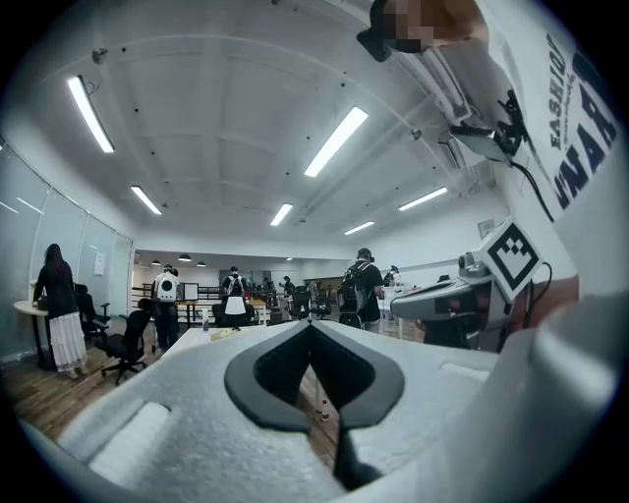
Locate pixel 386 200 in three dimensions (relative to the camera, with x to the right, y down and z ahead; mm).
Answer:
(2222, -1426, 3971)

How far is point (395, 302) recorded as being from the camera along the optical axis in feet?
0.586

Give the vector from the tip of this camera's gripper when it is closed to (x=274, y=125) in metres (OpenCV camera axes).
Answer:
(-0.617, -2.153, 1.934)

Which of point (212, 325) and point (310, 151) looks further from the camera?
point (212, 325)

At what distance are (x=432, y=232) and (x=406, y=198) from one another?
133.8 cm

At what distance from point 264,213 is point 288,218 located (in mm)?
859

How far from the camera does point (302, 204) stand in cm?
445.3

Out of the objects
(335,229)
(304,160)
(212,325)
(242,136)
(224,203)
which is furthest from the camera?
(335,229)

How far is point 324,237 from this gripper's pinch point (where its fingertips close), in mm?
6090

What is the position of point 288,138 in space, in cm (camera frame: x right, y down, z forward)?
(-40.3, -201.7, 230.6)

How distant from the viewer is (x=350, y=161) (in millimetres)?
2725

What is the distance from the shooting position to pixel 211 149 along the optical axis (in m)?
2.308

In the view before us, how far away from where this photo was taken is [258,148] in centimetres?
252.0

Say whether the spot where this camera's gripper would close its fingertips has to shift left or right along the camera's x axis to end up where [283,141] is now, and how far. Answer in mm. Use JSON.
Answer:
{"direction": "left", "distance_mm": 513}

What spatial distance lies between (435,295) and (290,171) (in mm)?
3541

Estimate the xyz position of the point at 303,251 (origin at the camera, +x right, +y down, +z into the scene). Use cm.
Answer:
(-28.9, 9.6, 555.8)

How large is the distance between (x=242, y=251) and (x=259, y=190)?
2048 mm

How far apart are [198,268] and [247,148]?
5.546 meters

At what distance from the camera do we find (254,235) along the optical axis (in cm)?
485.2

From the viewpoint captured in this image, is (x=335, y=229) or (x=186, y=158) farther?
(x=335, y=229)

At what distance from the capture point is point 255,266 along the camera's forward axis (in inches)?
229.32

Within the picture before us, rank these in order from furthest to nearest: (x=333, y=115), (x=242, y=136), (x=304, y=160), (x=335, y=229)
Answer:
(x=335, y=229), (x=304, y=160), (x=242, y=136), (x=333, y=115)

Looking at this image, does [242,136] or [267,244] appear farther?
[267,244]

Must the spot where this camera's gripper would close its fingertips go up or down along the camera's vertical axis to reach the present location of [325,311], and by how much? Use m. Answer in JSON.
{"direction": "down", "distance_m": 1.636}

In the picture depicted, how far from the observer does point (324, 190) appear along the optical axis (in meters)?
3.519

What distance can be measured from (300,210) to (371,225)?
9.172ft

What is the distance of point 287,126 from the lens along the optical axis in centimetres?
207.6
